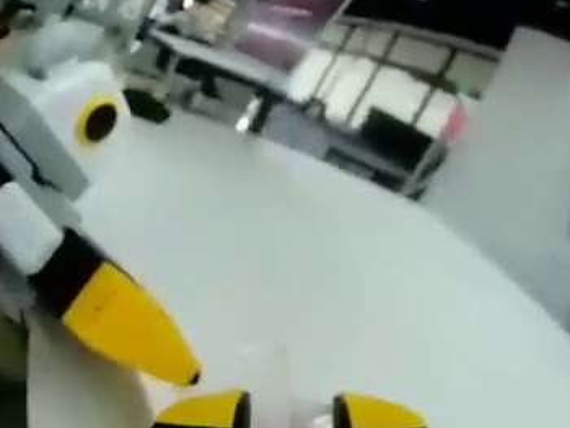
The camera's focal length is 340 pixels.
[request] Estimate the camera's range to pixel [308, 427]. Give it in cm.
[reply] 15.5
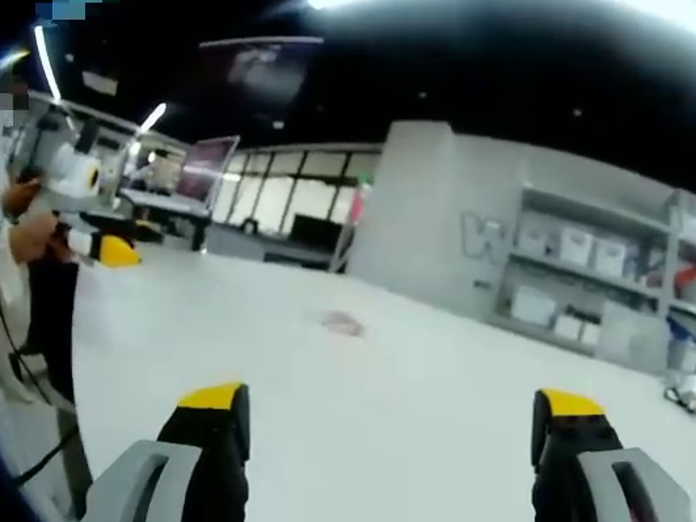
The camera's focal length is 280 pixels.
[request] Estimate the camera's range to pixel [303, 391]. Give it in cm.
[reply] 26.0
